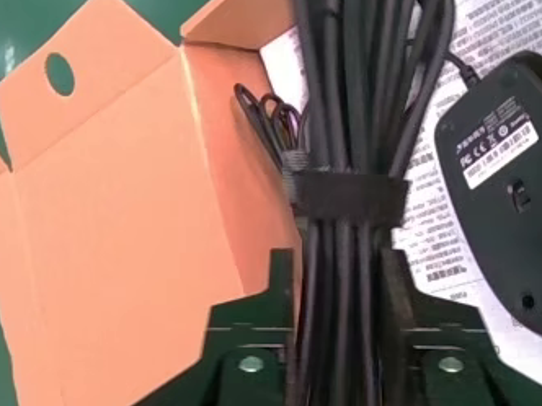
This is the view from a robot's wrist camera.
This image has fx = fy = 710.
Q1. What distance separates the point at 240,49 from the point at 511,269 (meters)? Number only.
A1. 0.169

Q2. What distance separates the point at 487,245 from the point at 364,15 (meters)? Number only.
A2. 0.139

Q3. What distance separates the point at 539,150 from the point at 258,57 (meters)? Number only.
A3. 0.156

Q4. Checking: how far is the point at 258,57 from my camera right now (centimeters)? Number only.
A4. 34.7

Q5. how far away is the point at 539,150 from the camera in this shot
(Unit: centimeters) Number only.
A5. 23.3

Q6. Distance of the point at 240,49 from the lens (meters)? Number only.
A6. 0.343

